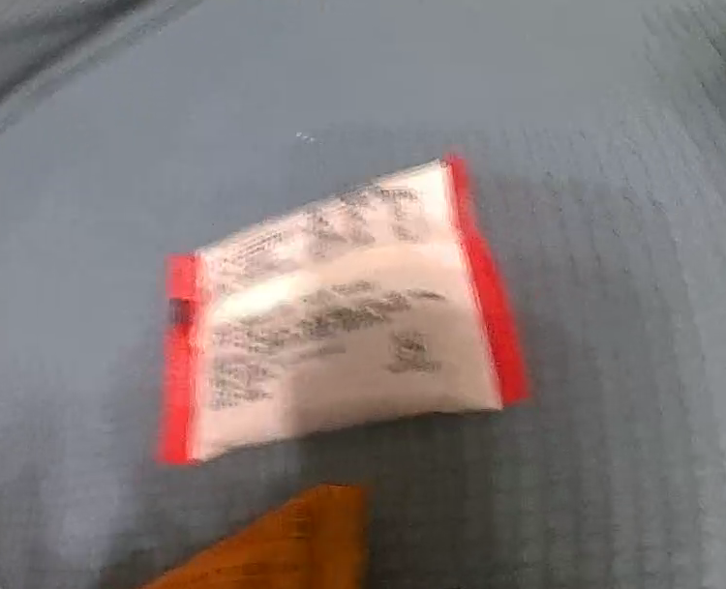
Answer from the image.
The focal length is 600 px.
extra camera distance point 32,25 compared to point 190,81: 0.04 meters
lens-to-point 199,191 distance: 0.22 meters
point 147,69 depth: 0.29 meters
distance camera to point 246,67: 0.25 meters
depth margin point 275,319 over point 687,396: 0.04 meters
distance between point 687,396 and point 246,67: 0.21 meters
